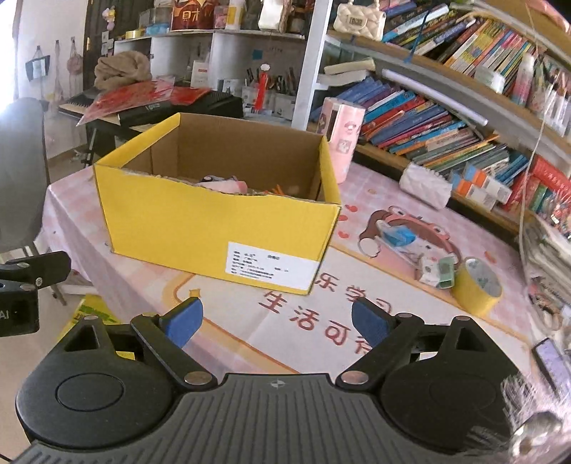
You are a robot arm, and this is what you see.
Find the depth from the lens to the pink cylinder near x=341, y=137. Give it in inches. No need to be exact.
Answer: 18
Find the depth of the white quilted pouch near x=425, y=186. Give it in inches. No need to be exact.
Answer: 20
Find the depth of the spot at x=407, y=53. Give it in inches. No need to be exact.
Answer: 18
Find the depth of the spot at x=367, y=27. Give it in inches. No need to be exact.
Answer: 18
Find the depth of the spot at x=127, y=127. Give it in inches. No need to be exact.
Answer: 24
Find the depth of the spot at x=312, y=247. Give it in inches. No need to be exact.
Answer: 10
